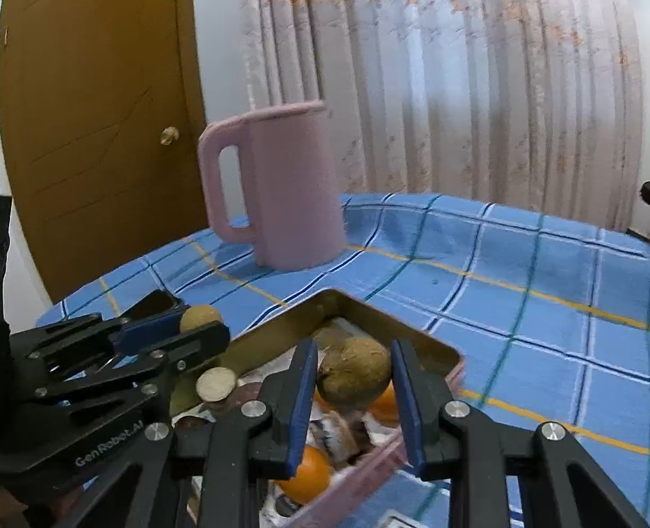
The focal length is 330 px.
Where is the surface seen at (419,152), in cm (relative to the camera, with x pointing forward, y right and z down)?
(110.6, 34.2, -41.1)

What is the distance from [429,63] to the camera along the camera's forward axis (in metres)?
0.97

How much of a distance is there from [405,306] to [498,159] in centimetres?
117.2

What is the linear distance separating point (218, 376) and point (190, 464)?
0.18m

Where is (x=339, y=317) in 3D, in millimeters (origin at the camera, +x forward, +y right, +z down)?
(311, 14, 52)

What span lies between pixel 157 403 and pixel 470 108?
1.29m

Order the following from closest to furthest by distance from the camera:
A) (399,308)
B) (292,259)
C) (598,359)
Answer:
(598,359), (399,308), (292,259)

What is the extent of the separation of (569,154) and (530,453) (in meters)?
1.77

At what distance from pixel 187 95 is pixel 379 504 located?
44.71 inches

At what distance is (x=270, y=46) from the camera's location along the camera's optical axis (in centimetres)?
79.3

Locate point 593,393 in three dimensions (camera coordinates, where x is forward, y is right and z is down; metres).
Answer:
(0.178, 0.213, 0.106)

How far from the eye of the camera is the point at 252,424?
0.239 ft

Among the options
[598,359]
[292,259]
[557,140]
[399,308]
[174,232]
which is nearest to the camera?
[598,359]

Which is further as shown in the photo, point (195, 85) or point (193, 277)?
point (195, 85)

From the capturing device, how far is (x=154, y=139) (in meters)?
0.91

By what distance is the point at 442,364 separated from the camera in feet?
0.72

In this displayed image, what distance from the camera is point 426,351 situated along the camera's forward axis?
9.05 inches

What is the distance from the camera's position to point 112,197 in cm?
89.6

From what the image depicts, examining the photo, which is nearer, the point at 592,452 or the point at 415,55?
the point at 592,452

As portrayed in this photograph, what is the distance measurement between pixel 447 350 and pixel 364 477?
108mm

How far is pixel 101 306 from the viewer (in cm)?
37.5

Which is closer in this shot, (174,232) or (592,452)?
(592,452)

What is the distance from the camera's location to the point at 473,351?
0.841ft
